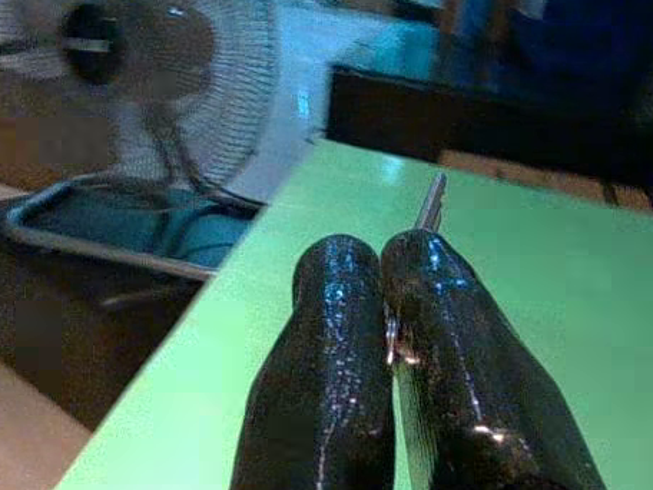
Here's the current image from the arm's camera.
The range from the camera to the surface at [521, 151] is 85.4 cm.
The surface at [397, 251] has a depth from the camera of 9.2 cm.
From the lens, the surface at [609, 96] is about 86.6 cm away.
